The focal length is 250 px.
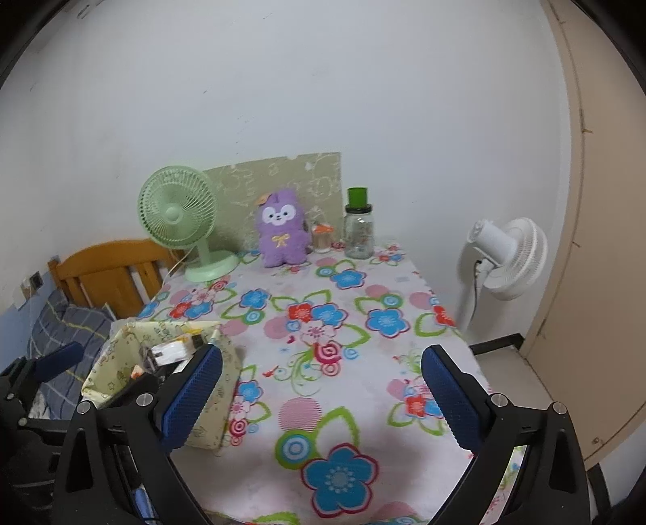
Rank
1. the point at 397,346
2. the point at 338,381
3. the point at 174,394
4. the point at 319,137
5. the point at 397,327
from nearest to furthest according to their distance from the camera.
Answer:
the point at 174,394, the point at 338,381, the point at 397,346, the point at 397,327, the point at 319,137

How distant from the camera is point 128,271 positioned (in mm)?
788

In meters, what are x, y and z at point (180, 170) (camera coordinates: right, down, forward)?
(-0.321, -0.243, 0.465)

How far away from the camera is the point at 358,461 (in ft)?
0.74

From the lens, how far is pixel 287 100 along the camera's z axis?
0.57 metres

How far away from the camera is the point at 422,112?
588mm

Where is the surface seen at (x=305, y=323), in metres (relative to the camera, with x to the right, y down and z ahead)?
(-0.029, 0.087, 0.455)

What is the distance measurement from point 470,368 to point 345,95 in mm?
724

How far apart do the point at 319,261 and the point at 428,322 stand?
0.34 metres

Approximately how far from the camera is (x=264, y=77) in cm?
53.0

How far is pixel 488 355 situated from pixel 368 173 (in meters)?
1.19

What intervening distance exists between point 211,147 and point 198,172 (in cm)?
21.2

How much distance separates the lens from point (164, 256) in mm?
746

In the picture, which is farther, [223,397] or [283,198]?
[283,198]

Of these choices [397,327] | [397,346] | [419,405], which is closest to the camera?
[419,405]

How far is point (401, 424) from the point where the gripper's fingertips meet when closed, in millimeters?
222

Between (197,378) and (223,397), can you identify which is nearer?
(197,378)

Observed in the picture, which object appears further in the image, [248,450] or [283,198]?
[283,198]

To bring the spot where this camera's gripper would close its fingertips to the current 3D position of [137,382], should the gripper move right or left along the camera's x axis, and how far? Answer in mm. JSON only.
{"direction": "left", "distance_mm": 102}

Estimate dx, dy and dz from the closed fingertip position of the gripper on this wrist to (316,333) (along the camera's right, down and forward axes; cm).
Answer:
(-0.8, 6.3, 29.9)

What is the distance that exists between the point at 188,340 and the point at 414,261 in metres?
0.76

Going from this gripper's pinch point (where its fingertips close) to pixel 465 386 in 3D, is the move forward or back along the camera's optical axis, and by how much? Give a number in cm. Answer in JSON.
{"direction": "back", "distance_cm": 5.5}

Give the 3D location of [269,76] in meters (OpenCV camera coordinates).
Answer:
(-0.148, -0.571, 0.530)

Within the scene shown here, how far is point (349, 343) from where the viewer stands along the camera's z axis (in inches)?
15.80

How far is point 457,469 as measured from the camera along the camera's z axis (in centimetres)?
18.8

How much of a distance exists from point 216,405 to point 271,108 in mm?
717

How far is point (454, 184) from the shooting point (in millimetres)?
701
